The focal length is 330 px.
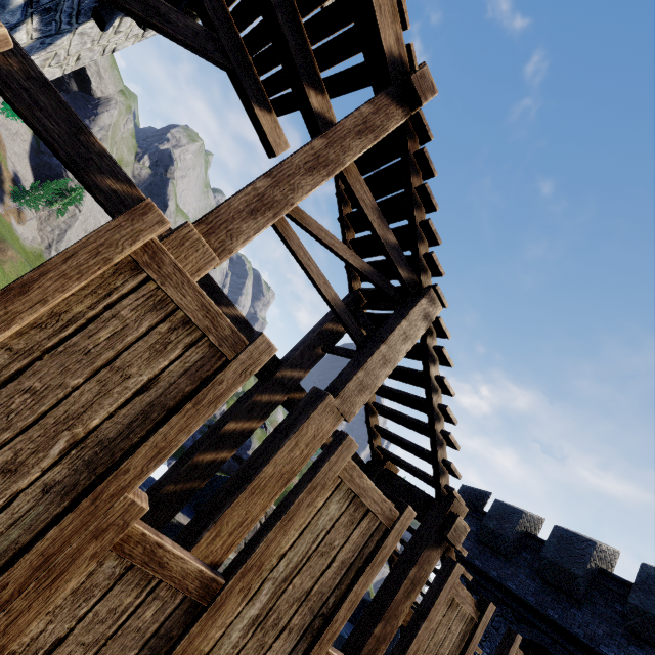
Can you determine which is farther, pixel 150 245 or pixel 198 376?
pixel 198 376

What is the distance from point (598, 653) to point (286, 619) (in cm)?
1231

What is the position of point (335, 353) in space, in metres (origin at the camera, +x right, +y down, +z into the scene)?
(0.11, 0.36, 4.50)

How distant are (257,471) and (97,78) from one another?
96.3 meters

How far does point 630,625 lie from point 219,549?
1250 cm

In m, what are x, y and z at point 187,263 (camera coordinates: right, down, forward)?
(-1.06, -0.48, 2.48)

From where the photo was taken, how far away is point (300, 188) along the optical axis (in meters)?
2.94

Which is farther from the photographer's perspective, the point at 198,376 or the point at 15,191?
the point at 15,191

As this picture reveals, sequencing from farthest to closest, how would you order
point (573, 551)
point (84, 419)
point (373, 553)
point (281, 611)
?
point (573, 551)
point (373, 553)
point (281, 611)
point (84, 419)

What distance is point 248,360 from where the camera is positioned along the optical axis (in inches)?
79.0

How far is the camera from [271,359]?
4555 mm

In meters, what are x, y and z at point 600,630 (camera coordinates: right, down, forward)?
(7.78, 8.65, 9.34)

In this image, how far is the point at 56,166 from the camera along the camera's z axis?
62.6 metres

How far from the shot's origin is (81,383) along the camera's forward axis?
64.3 inches

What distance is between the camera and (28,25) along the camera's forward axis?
3973mm

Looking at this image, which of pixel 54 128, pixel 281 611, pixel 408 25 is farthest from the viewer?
pixel 408 25

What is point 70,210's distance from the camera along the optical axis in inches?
2499

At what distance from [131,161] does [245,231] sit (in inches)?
3836

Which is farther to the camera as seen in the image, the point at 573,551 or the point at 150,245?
the point at 573,551

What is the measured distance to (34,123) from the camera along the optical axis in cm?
291

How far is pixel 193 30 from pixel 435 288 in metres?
4.71

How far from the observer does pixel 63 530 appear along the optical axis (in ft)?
5.21

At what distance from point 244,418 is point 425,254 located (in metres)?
3.07
